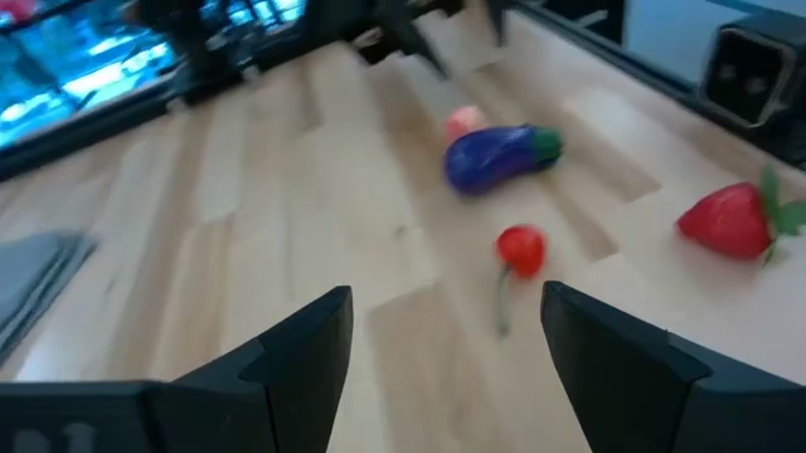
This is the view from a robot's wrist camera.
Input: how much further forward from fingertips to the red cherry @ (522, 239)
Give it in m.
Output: 0.094 meters from the fingertips.
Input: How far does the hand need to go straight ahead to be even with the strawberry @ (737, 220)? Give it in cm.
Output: It's 6.9 centimeters.
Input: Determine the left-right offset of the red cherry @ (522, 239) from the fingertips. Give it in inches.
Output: That's 1.9 inches right.
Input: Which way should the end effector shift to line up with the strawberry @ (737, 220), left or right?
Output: Right, I think.
